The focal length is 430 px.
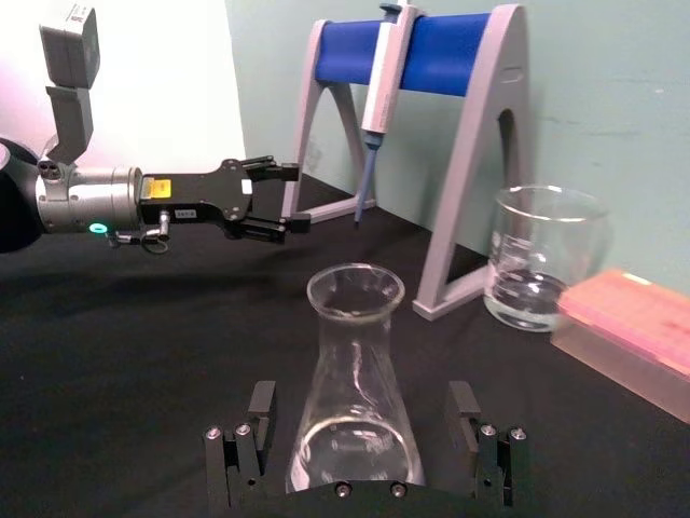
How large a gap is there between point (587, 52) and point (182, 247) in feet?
1.659

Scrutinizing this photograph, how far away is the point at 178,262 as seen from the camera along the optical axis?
1.752 ft

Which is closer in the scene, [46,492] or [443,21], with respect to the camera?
[46,492]

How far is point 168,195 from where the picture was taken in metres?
0.370

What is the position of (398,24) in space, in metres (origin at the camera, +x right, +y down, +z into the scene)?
(0.053, -0.222, 0.399)

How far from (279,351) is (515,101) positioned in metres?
0.304

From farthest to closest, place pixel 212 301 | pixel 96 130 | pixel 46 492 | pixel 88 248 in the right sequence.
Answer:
pixel 96 130, pixel 88 248, pixel 212 301, pixel 46 492

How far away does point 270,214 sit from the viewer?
2.263 ft

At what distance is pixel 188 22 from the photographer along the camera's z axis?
922 mm

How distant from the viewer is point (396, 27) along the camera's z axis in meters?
0.400

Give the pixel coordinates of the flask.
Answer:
(355,390)

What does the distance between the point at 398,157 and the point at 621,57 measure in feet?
1.038

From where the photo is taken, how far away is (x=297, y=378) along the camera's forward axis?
0.350 meters

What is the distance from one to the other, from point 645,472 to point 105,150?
1.065m

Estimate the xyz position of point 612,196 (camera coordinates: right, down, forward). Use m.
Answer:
(0.254, -0.059, 0.395)

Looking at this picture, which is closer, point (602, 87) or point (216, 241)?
point (602, 87)

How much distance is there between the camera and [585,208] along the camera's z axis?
384 millimetres

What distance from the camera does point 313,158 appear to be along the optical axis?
84.1 centimetres
